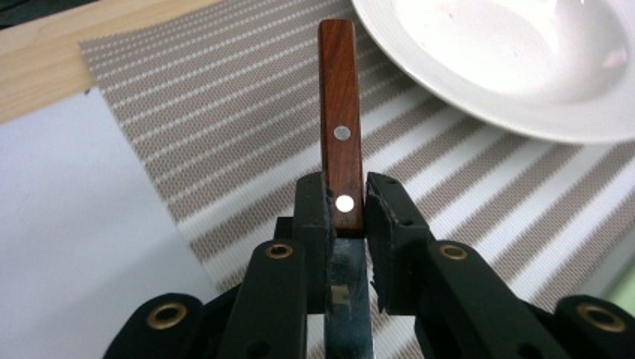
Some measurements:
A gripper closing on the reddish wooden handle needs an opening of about 1.2cm.
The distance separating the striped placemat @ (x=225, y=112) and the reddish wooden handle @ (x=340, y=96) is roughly 9.2cm.
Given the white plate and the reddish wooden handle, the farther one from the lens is the white plate.
